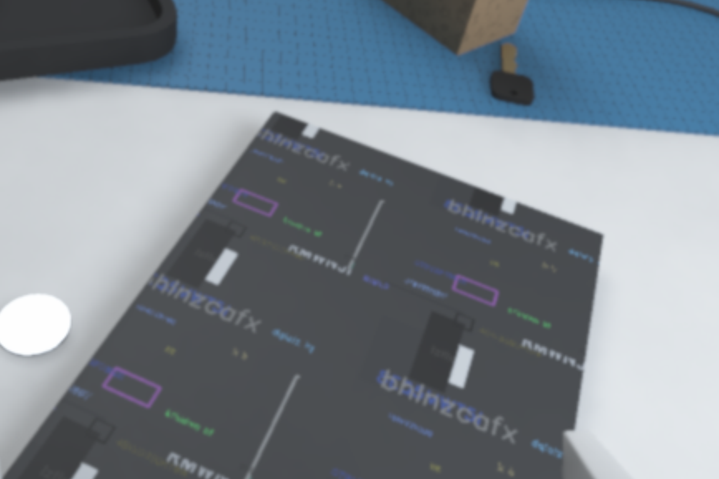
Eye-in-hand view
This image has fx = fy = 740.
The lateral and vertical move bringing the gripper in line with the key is 106 millimetres right and 62 millimetres up.
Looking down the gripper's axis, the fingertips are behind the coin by 98 millimetres.
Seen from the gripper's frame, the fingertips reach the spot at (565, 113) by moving 131 millimetres right, 47 millimetres up and 238 millimetres forward.
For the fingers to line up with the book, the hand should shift 7 millimetres right.
